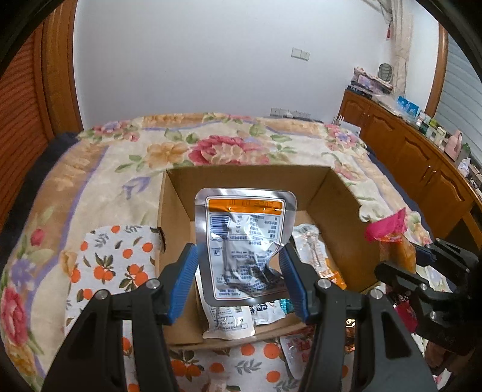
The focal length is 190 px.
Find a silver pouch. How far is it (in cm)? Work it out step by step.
Pixel: (243, 226)
Opposite edges: (197, 247), (281, 247)
Span in the image = 281 − 197 = 84 px
Actual span ≈ 5.4 cm
Distance = focal length × actual span / span in the image = 190 × 5.4 / 84 = 12.2 cm
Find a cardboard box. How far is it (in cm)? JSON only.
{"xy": [327, 204], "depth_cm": 34.8}
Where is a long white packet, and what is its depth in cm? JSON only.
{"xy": [230, 323], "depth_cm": 21.1}
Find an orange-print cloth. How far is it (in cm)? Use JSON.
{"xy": [116, 257], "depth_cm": 26.9}
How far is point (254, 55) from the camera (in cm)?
116.5
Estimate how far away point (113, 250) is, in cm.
27.8
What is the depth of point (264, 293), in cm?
11.1
